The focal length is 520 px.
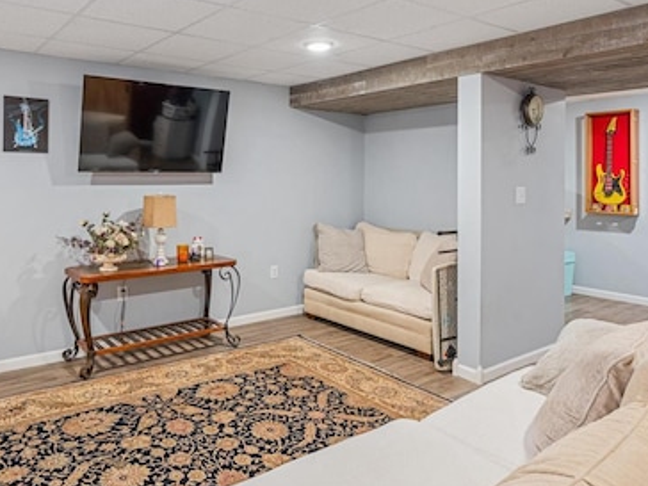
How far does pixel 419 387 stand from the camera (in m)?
3.80

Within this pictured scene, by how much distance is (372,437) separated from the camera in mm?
2004

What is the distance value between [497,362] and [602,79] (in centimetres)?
230

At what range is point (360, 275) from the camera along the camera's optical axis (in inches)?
208

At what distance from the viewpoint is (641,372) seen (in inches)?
63.9

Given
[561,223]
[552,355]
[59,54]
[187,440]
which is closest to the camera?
[552,355]

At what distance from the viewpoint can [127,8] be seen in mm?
2615

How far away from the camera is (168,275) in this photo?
14.3ft

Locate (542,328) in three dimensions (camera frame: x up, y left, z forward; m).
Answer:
(-0.64, -1.69, 4.51)

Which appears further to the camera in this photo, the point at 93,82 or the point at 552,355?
the point at 93,82

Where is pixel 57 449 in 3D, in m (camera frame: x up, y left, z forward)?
(-1.06, 1.39, 2.71)

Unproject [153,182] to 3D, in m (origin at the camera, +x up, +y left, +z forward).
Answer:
(0.53, 1.50, 4.38)

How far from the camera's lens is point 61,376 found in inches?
146

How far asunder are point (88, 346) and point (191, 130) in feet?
6.22

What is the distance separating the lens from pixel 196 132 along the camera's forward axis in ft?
14.3

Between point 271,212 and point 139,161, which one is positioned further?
point 271,212

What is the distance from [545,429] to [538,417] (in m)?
0.09

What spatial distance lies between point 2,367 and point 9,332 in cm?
25

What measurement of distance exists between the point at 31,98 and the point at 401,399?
11.1 feet

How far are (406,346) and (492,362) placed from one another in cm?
70

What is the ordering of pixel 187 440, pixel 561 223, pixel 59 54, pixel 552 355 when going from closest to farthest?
1. pixel 552 355
2. pixel 187 440
3. pixel 59 54
4. pixel 561 223

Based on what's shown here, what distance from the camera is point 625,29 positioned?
297 cm

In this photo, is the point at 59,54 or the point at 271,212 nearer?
the point at 59,54
